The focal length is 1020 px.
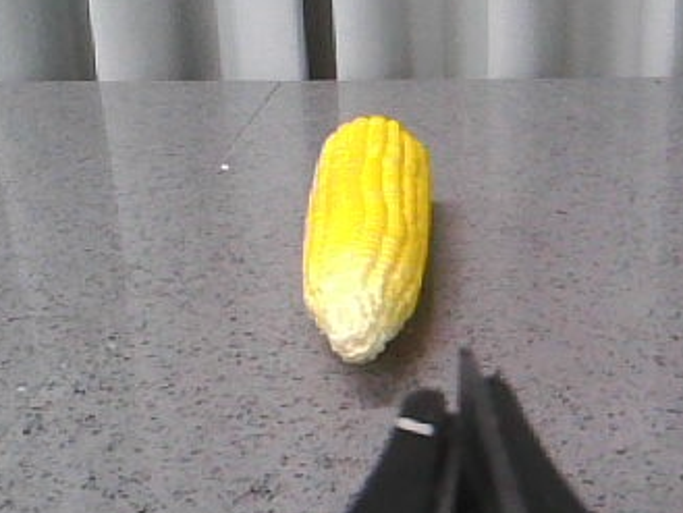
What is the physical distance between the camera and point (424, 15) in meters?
0.753

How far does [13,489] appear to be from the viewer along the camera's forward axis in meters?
0.308

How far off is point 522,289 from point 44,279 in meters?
0.197

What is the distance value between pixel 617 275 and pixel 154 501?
0.686 ft

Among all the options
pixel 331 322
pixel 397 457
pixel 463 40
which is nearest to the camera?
pixel 397 457

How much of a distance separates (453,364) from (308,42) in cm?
45.7

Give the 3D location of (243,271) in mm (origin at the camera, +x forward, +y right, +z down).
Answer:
(439, -41, 6)

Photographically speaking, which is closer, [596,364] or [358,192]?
[596,364]

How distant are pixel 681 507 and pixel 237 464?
0.127 meters

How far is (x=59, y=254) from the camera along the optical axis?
46.7cm

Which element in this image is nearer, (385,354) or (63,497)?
(63,497)

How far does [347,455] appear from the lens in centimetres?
31.0

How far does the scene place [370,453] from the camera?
1.016ft

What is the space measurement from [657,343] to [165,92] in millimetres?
479

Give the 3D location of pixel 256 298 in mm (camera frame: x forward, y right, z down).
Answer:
(413, -33, 16)

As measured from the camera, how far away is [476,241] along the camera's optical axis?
453 millimetres

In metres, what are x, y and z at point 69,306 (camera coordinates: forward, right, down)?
(0.416, -0.105, 0.019)

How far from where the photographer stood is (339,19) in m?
0.746

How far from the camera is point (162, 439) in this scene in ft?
1.066

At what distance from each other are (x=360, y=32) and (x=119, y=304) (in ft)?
1.288

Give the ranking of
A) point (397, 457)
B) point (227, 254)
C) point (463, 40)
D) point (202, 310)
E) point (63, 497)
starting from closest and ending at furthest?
point (397, 457), point (63, 497), point (202, 310), point (227, 254), point (463, 40)

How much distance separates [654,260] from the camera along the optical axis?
0.423 m

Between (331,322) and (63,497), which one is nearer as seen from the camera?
(63,497)
